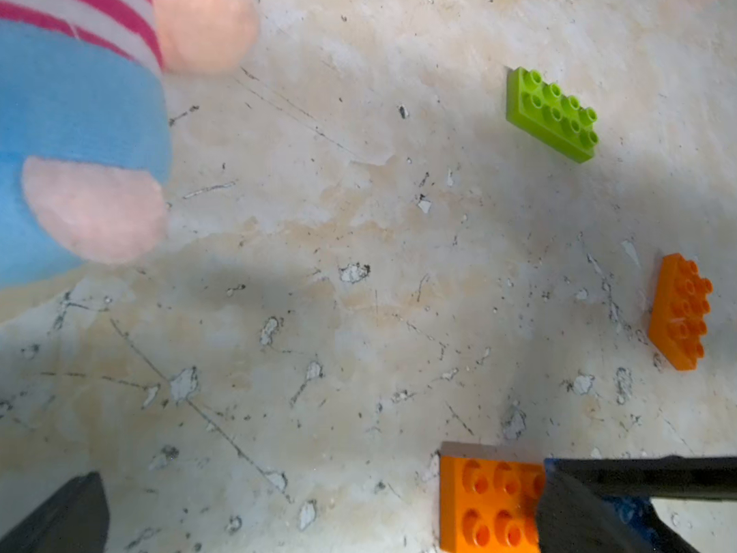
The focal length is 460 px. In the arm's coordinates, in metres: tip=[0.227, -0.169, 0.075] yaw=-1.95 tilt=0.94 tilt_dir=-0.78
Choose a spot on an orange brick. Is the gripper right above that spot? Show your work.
Orange brick: pixel (490, 491)
Spot straight below the gripper: (236, 474)
Offset right in the image ≈ 0.097 m
Offset up in the image ≈ -0.010 m
Image right, in the arm's axes = (cos(yaw), sin(yaw)) = (cos(-1.95), sin(-1.95)) = (-0.370, -0.929)
Image up, in the arm's axes = (-sin(yaw), cos(yaw)) = (0.929, -0.370)
Move = offset right × image right + offset up × image up = 0.097 × (-0.370, -0.929) + (-0.010) × (0.929, -0.370) = (-0.045, -0.086) m
New position = tip + move = (0.227, -0.169) + (-0.045, -0.086) = (0.182, -0.255) m
Length of the move = √((-0.045)² + (-0.086)²) = 0.097 m
Lined up (within 0.02 m)? 0.097 ≥ 0.02, so no
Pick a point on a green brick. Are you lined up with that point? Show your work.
Green brick: pixel (549, 112)
Spot straight below the gripper: (236, 474)
Offset right in the image ≈ 0.167 m
Offset up in the image ≈ 0.170 m
Image right, in the arm's axes = (cos(yaw), sin(yaw)) = (cos(-1.95), sin(-1.95)) = (-0.370, -0.929)
Image up, in the arm's axes = (-sin(yaw), cos(yaw)) = (0.929, -0.370)
Move = offset right × image right + offset up × image up = 0.167 × (-0.370, -0.929) + 0.170 × (0.929, -0.370) = (0.096, -0.218) m
New position = tip + move = (0.227, -0.169) + (0.096, -0.218) = (0.323, -0.387) m
Length of the move = √(0.096² + (-0.218)²) = 0.238 m
Lined up (within 0.02 m)? 0.238 ≥ 0.02, so no
